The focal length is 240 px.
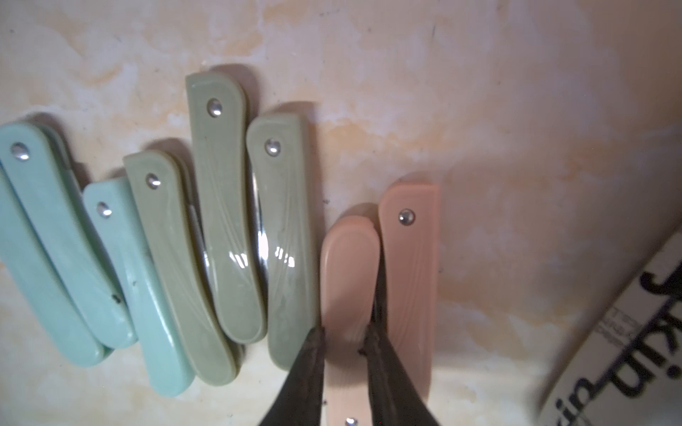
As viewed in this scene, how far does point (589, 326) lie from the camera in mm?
99

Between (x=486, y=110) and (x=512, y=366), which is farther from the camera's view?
(x=512, y=366)

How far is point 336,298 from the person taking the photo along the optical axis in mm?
90

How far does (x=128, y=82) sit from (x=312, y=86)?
0.074 meters

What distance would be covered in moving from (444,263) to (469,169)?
0.036 m

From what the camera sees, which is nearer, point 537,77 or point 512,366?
point 537,77

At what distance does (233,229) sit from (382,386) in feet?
0.234

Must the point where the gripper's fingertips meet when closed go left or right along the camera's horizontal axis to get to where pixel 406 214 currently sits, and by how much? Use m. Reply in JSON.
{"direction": "right", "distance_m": 0.022}

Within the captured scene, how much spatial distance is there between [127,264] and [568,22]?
18.4cm

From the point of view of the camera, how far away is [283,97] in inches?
3.59

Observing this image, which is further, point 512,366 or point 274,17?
point 512,366

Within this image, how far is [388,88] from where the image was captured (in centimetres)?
8.7

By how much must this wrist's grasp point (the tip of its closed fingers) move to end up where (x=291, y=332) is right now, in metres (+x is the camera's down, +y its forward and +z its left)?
(-0.004, 0.003, 0.021)

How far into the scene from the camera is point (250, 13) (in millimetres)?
86

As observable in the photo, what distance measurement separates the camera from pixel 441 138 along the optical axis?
8.9 cm

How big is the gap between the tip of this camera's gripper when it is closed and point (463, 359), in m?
0.057

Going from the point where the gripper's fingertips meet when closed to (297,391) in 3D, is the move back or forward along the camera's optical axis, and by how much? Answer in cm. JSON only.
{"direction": "back", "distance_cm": 3.2}

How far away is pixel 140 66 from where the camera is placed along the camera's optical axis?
9.3cm

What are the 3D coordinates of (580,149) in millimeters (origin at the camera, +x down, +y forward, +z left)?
(-20, 85, -86)

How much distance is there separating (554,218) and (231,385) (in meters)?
0.162

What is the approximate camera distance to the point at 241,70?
90mm

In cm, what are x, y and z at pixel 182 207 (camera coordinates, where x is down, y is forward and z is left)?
(-0.1, 9.4, 6.2)

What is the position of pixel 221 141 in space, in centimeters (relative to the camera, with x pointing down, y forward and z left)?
(-2.4, 8.7, 4.3)

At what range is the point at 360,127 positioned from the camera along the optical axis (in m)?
0.091

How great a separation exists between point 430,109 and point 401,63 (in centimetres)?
1.8
